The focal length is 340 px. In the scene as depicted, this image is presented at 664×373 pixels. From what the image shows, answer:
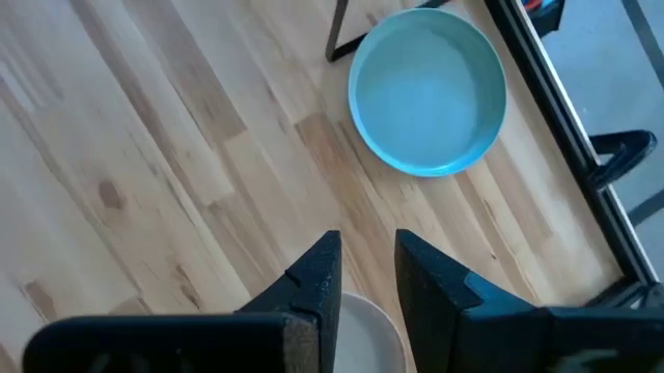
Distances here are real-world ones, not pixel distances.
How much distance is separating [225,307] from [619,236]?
481 millimetres

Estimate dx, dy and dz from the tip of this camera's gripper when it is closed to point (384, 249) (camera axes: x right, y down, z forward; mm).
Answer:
(42, 52, 277)

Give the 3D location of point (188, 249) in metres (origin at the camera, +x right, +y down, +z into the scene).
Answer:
(-0.157, 0.064, 0.352)

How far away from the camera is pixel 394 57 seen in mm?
383

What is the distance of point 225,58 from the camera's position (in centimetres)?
35.6

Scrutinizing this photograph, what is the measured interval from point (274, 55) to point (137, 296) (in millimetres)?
291

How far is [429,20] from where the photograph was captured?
1.243 feet

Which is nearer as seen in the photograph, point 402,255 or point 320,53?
point 402,255

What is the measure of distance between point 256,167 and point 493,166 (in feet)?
0.913

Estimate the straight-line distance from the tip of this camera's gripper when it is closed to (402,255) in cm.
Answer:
1.7

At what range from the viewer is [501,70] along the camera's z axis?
384 millimetres

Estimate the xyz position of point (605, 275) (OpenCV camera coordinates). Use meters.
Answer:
(0.346, 0.113, 0.433)

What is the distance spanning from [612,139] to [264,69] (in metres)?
0.449

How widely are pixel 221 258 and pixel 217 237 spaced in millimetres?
23

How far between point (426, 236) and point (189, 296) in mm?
270

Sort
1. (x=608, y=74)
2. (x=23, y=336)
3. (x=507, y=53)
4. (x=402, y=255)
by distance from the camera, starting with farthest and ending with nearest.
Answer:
1. (x=608, y=74)
2. (x=507, y=53)
3. (x=23, y=336)
4. (x=402, y=255)

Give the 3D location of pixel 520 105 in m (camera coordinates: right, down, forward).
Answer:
(0.223, -0.102, 0.411)

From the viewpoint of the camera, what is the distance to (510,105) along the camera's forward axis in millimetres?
409

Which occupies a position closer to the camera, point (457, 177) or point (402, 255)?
point (402, 255)

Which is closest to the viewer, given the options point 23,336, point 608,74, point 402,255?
point 402,255

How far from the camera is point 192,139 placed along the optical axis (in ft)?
1.153

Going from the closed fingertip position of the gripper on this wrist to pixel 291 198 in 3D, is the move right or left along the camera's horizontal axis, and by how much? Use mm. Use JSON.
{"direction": "left", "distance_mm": 62}

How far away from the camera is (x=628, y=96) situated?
145.2 cm

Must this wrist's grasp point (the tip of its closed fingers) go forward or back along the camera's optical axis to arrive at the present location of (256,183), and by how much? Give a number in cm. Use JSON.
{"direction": "forward", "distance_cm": 25.3}

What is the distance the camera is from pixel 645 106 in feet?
4.813

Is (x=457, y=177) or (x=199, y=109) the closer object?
(x=199, y=109)

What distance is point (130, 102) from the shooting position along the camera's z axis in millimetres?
341
